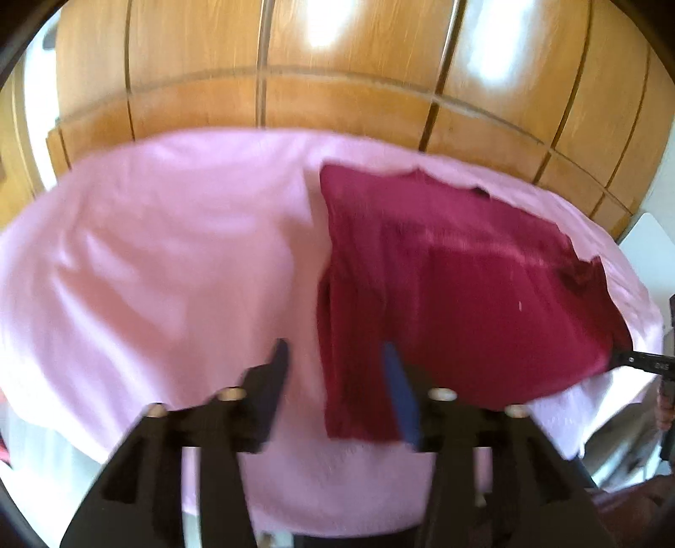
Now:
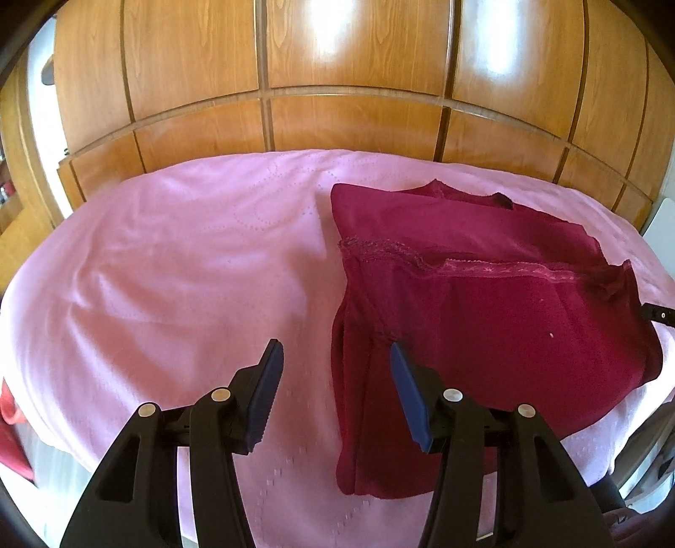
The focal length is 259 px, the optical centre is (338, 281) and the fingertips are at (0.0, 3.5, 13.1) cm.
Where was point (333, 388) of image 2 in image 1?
[318, 341]
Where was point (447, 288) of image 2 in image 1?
[427, 259]
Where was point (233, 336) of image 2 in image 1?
[222, 292]
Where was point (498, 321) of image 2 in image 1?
[473, 292]
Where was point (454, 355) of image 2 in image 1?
[434, 315]
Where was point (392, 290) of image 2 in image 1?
[378, 253]
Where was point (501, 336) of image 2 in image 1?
[475, 305]
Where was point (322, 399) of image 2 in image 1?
[308, 351]
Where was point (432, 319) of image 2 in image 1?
[413, 282]
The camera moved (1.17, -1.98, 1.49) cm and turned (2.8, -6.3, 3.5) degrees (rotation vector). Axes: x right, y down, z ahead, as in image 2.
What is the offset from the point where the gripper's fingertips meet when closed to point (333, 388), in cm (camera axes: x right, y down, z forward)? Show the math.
In image 1: (318, 341)
Lens distortion: too large to triangulate
Depth by eye ≈ 16.3 cm
Right of the camera ≈ -0.3 cm
Down from the camera ≈ 7.2 cm
Offset = (right, down, depth) − fingertips = (-0.3, 7.2, 16.3) − (0.0, 3.5, 13.1) = (-0.3, 3.7, 3.2) cm
Between the fingers? no
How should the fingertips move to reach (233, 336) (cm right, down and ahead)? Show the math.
In image 1: (222, 292)
Lens distortion: too large to triangulate
Depth by eye ≈ 18.9 cm
Right of the camera ≈ -8.3 cm
Down from the camera ≈ 4.4 cm
Offset = (right, down, depth) − fingertips = (-8.3, 4.4, 18.9) − (0.0, 3.5, 13.1) = (-8.3, 0.9, 5.8) cm
Between the fingers? no
